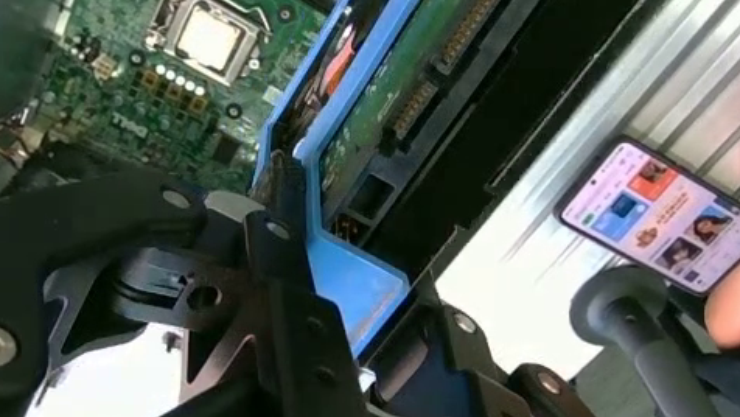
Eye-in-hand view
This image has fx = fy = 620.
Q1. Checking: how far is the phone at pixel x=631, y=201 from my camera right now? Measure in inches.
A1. 18.4 in

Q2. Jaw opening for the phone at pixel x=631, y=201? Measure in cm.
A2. 7.9 cm

